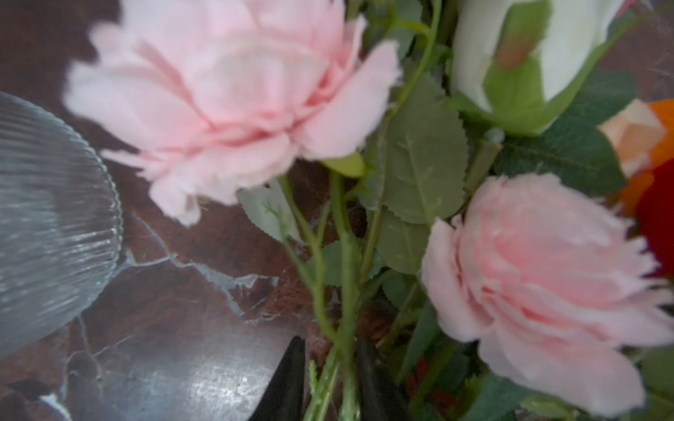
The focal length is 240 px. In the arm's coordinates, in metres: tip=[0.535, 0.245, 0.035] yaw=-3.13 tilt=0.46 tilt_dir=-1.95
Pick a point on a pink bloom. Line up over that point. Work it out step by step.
Pink bloom: at (532, 274)
Going straight down, the gripper lands at: (317, 322)
Error right in the picture: about 0.042 m
Error up in the picture: about 0.038 m
Picture right, in the arm's axes = (cos(yaw), sin(yaw)) = (cos(-3.13), sin(-3.13)) = (-1.000, -0.012)
Picture up, in the arm's axes = (-sin(yaw), cos(yaw)) = (0.012, -1.000)
Move = error right * picture right + error up * picture up = 0.042 * (-1.000, -0.012) + 0.038 * (0.012, -1.000) = (-0.042, -0.039) m
New position = tip + move = (0.535, 0.245) + (-0.042, -0.039) = (0.493, 0.206) m
Length of the move = sqrt((-0.042)^2 + (-0.039)^2) = 0.057 m
Lined up before the move (within 0.02 m)? 0.057 >= 0.02, so no
